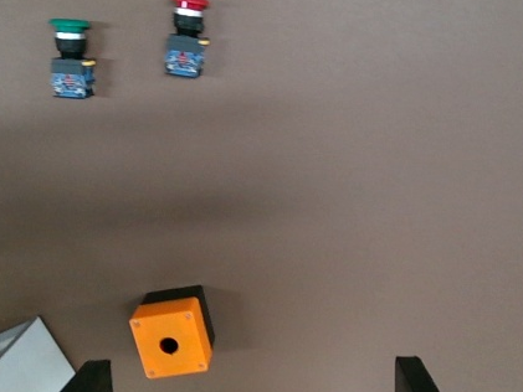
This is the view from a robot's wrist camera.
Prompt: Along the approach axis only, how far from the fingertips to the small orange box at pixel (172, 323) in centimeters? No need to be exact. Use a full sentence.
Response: To be level with the small orange box, the gripper must still advance 35 cm.

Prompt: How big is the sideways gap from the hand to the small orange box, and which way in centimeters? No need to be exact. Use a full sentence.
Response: The sideways correction needed to align the end effector with the small orange box is 11 cm left.

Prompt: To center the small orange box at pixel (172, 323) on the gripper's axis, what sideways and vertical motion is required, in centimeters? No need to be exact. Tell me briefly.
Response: It's 11 cm left and 13 cm down.

